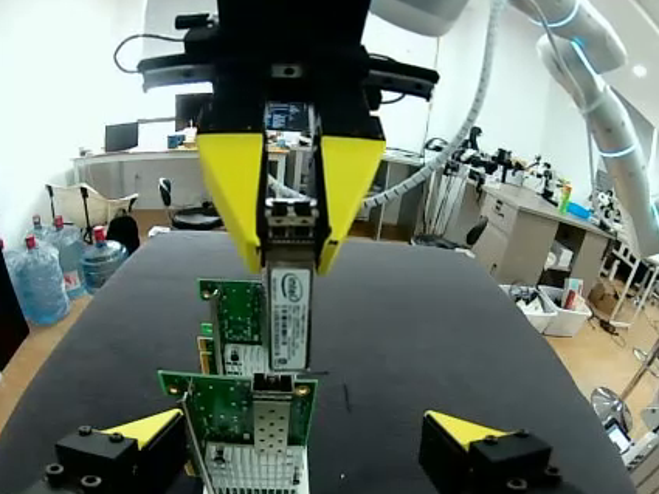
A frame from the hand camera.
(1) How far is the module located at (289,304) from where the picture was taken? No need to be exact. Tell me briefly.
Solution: About 118 mm from the camera.
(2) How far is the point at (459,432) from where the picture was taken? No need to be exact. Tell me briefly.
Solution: About 81 mm from the camera.
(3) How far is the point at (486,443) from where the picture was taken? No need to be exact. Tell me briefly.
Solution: About 68 mm from the camera.
